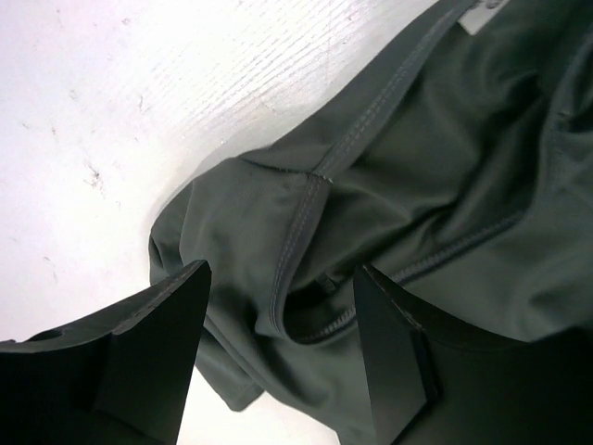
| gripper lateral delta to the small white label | 8 cm right |
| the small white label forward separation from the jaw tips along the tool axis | 7 cm |
